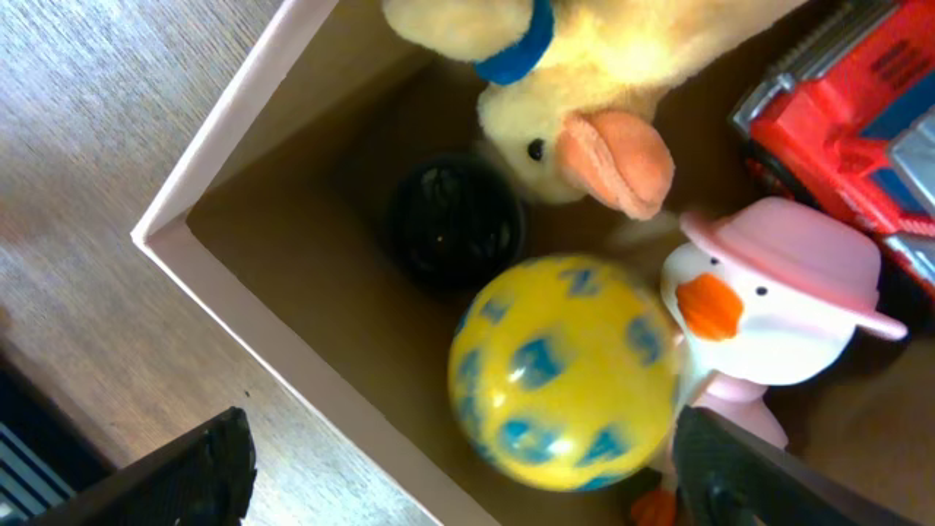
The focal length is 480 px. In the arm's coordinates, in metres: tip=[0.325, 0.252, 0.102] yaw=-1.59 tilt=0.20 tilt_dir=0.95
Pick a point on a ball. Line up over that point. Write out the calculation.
Ball: at (563, 364)
Spot straight below the gripper: (484, 354)
Error right in the picture ~ 0.021 m
Error up in the picture ~ 0.000 m
Picture right, in the arm's axes = (cos(yaw), sin(yaw)) = (cos(-1.59), sin(-1.59)) = (-0.019, -1.000)
Picture up, in the arm's axes = (-sin(yaw), cos(yaw)) = (1.000, -0.019)
Move = error right * picture right + error up * picture up = 0.021 * (-0.019, -1.000) + 0.000 * (1.000, -0.019) = (0.000, -0.021) m
Goal = tip + move = (0.325, 0.252) + (0.000, -0.021) = (0.325, 0.231) m
Distance to move = sqrt(0.000**2 + (-0.021)**2) = 0.021 m
Lined up before moving (within 0.02 m)? 0.021 >= 0.02, so no
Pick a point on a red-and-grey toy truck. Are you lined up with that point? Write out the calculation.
Red-and-grey toy truck: at (836, 117)
Spot straight below the gripper: (484, 354)
Error right in the picture ~ 0.086 m
Error up in the picture ~ 0.061 m
Picture right, in the arm's axes = (cos(yaw), sin(yaw)) = (cos(-1.59), sin(-1.59)) = (-0.019, -1.000)
Picture up, in the arm's axes = (-sin(yaw), cos(yaw)) = (1.000, -0.019)
Move = error right * picture right + error up * picture up = 0.086 * (-0.019, -1.000) + 0.061 * (1.000, -0.019) = (0.059, -0.087) m
Goal = tip + move = (0.325, 0.252) + (0.059, -0.087) = (0.384, 0.165) m
Distance to move = sqrt(0.059**2 + (-0.087)**2) = 0.105 m
Lined up (within 0.02 m)? 0.105 >= 0.02, so no
